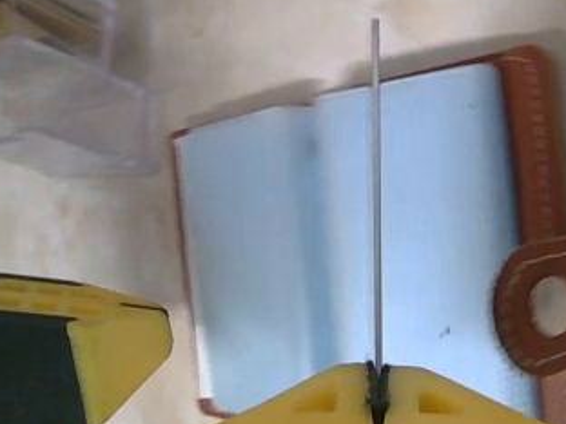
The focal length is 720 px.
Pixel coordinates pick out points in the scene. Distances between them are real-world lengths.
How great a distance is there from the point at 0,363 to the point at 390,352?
11.3 centimetres

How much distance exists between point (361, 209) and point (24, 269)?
0.917 feet

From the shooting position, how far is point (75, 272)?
362 mm

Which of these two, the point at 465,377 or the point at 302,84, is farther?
the point at 302,84

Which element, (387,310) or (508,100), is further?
(387,310)

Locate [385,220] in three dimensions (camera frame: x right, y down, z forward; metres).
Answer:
(0.026, 0.002, 0.181)

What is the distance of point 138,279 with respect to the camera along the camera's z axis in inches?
12.31

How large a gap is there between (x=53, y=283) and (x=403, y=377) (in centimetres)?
20.0

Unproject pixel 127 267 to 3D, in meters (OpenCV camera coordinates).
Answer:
(-0.065, 0.023, 0.319)

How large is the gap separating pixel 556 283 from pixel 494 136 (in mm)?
38

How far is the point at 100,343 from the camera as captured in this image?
0.755 feet

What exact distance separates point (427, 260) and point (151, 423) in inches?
7.11

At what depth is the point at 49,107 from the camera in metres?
0.374

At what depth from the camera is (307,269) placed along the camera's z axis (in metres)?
0.205

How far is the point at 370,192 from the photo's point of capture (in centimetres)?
18.5

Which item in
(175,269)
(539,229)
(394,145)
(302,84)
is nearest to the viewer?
(539,229)

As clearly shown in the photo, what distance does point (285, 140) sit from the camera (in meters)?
0.210

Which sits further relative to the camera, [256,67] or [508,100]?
[256,67]

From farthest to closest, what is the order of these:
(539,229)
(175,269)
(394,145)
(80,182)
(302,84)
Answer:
1. (80,182)
2. (175,269)
3. (302,84)
4. (394,145)
5. (539,229)

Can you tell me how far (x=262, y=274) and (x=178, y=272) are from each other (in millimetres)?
74

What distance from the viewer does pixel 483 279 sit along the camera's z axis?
16.0 centimetres

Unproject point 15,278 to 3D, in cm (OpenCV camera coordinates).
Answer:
(-9.0, 2.2, 26.1)

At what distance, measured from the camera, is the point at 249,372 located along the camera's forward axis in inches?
9.11
